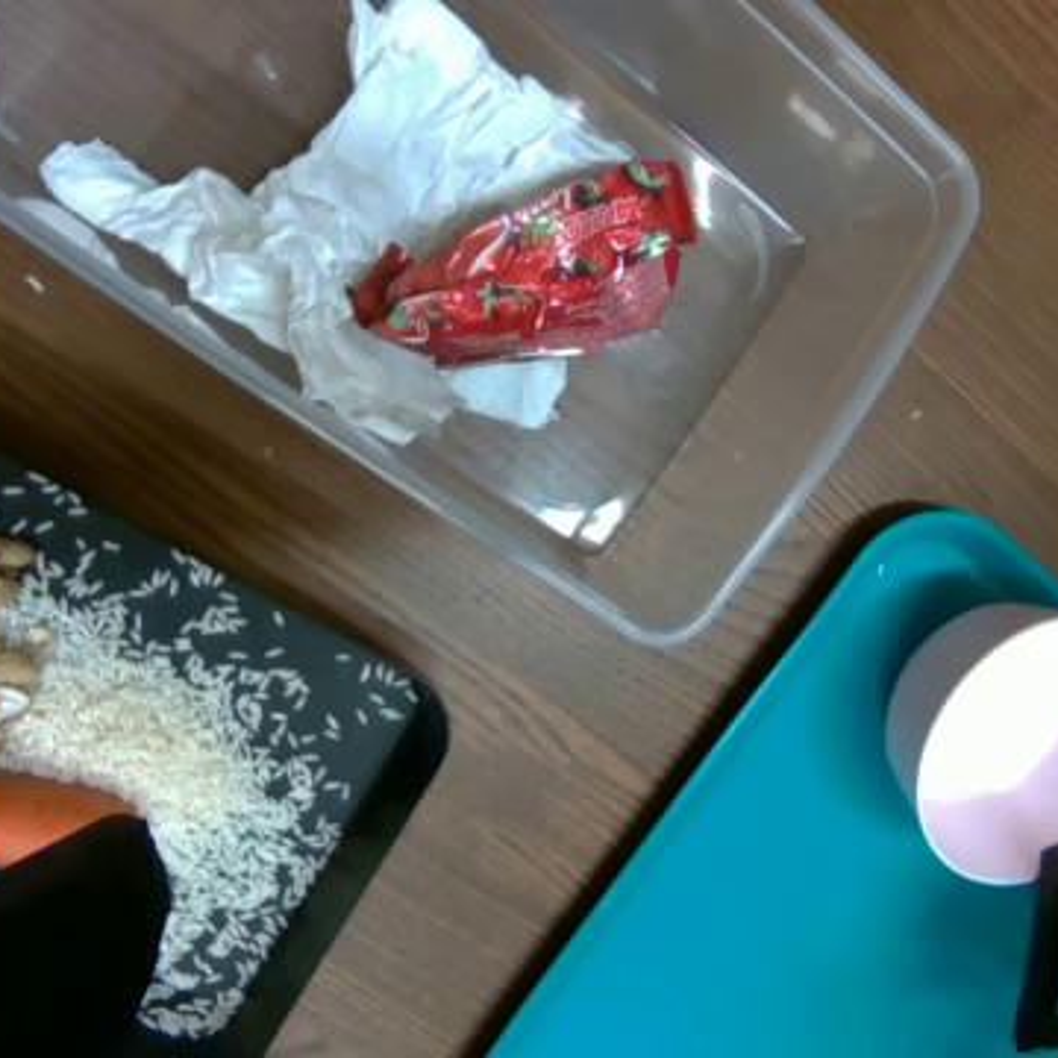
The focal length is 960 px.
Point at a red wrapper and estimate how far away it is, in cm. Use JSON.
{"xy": [548, 283], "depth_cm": 30.9}
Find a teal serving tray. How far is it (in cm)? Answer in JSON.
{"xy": [783, 936], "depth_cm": 42.4}
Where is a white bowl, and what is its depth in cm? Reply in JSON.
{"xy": [1033, 695], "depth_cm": 41.3}
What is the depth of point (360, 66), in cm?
31.5
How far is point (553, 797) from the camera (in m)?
0.393
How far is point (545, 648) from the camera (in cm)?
38.5
